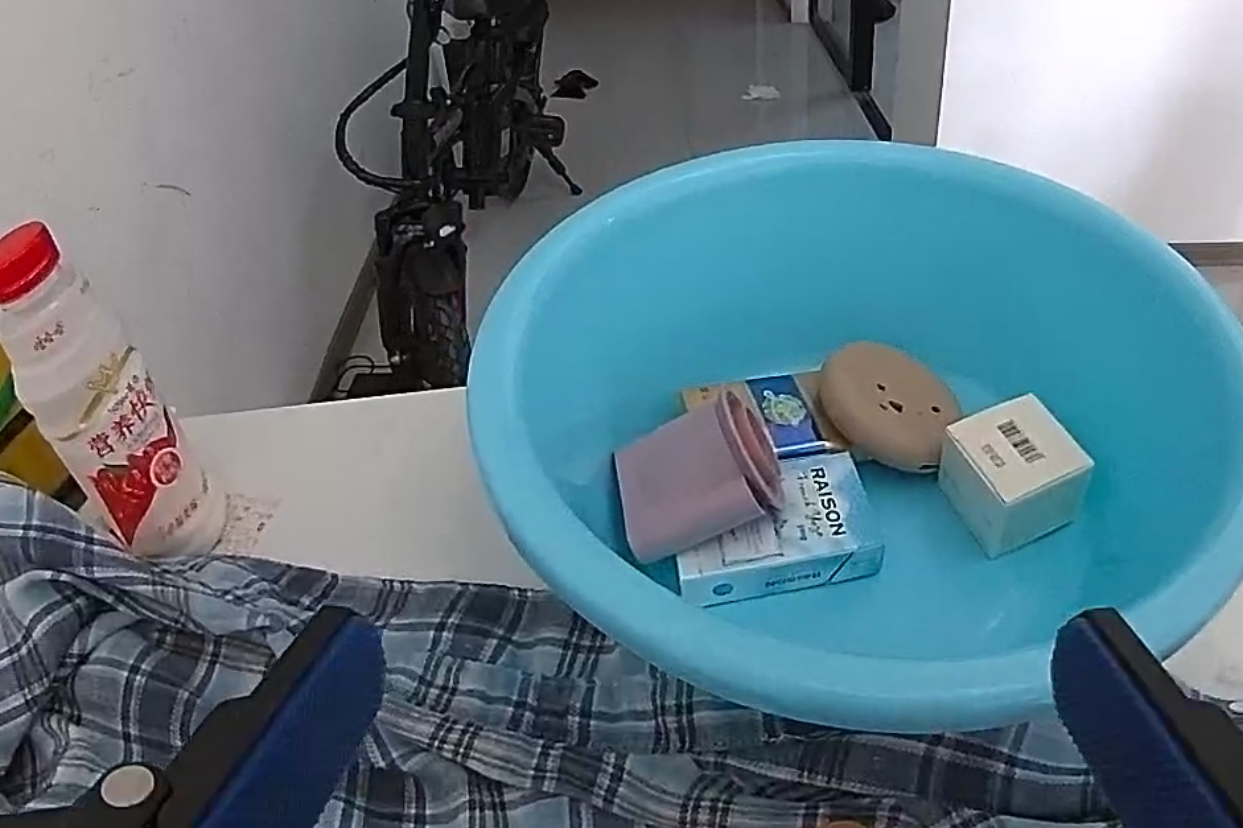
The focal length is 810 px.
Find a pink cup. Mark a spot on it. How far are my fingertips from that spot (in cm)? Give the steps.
Where the fingertips would meet: at (717, 590), depth ≈ 13.1 cm
Pink cup: at (682, 497), depth ≈ 32.3 cm
Ahead = object depth - fingertip depth = 32.3 - 13.1 = 19.2 cm
Right of the fingertips ≈ -1.4 cm
Down from the fingertips ≈ 1.3 cm
Total distance = √(ahead² + right² + down²) = √(19.2² + (-1.4)² + 1.3²) = 19.3 cm
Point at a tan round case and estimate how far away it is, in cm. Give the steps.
Location: (887, 404)
Edges: (827, 357), (941, 454)
Size in the image = √((941 - 827)² + (454 - 357)²) = 150 px
True size ≈ 7.2 cm
Depth = focal length × true size / size in the image = 810 × 7.2 / 150 = 38.9 cm
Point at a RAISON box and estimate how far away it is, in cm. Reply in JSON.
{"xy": [801, 543], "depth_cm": 33.1}
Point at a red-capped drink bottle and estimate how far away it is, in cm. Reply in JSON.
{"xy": [101, 411], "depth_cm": 28.5}
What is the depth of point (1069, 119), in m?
1.486
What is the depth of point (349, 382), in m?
1.539
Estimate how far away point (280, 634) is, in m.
0.279
